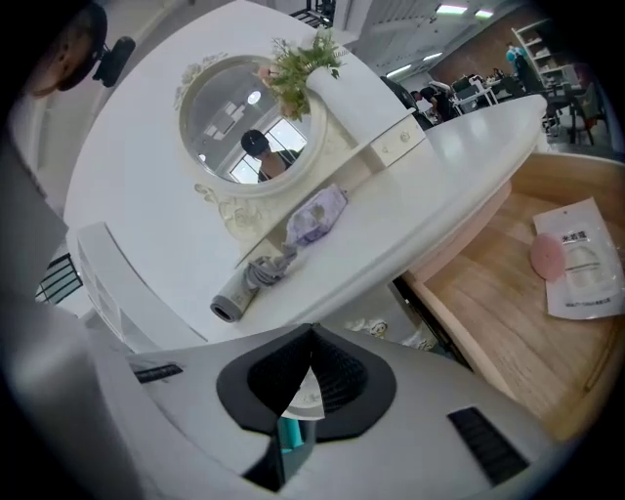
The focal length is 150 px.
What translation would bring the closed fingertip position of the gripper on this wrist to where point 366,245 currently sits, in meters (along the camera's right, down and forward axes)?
(0.064, -0.057, 0.047)

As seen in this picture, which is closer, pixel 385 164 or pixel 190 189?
pixel 385 164

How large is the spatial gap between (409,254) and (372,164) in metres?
0.378

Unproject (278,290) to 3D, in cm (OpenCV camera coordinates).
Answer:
(-5.9, 7.0, 23.9)

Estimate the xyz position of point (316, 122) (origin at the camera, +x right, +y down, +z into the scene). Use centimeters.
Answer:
(1.0, -38.8, 37.0)

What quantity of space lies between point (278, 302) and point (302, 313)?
7.5cm

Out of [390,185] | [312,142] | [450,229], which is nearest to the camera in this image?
[450,229]

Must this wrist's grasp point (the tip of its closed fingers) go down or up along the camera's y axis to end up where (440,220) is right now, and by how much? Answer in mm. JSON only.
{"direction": "up", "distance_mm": 77}

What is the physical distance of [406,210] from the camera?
14.4cm

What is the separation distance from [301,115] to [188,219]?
58.4 centimetres

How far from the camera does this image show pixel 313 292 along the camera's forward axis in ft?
0.521

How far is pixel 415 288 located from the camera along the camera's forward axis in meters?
0.132

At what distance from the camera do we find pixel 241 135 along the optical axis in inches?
16.14

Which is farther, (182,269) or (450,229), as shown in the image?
(182,269)

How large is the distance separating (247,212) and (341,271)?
1.473 ft

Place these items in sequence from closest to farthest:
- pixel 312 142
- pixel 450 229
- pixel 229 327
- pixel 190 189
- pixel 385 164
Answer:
pixel 450 229
pixel 229 327
pixel 385 164
pixel 312 142
pixel 190 189

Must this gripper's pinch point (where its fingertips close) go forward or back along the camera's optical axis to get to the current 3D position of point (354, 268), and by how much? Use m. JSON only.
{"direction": "forward", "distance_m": 0.032}

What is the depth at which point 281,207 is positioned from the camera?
47.9 centimetres

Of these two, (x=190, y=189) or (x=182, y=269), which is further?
(x=182, y=269)

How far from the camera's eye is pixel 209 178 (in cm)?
43.1

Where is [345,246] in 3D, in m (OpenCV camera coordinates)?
(0.041, -0.003, 0.190)

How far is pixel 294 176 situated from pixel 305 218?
0.797 ft

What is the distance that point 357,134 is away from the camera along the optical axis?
328mm

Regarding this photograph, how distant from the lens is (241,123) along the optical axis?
39.3cm

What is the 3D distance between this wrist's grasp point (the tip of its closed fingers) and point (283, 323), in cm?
6.0

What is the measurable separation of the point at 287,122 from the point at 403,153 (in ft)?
1.243

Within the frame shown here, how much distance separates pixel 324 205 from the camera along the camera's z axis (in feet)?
0.914
